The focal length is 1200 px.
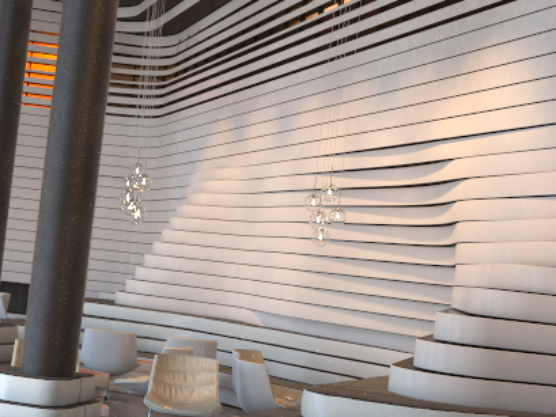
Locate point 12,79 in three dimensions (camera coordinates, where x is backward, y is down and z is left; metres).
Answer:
(-12.26, -1.32, 2.71)

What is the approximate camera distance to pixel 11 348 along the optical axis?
12.3m

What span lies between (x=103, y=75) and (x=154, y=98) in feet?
41.8

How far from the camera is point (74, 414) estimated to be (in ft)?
26.0

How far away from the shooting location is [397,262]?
41.7 feet

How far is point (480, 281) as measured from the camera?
872 cm

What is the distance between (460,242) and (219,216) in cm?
595

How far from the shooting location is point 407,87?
445 inches

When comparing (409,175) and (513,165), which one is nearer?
(513,165)

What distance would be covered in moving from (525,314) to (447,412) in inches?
42.5

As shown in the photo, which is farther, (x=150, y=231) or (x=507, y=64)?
(x=150, y=231)

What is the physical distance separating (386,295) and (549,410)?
16.7ft

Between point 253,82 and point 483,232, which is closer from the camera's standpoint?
point 483,232

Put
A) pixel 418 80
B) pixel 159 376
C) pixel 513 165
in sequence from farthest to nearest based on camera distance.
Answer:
pixel 418 80 → pixel 159 376 → pixel 513 165

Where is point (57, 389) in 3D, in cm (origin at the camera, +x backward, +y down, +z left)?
(-780, 118, 144)

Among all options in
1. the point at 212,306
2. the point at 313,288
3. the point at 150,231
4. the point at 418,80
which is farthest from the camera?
the point at 150,231

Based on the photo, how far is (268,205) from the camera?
1448cm

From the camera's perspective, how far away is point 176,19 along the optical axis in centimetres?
1924

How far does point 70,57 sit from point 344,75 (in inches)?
201

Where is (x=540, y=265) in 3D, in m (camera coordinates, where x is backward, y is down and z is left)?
(-8.07, 0.39, -1.76)

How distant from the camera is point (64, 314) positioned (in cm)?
800

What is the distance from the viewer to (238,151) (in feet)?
51.9

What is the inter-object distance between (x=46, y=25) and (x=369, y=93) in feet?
32.8
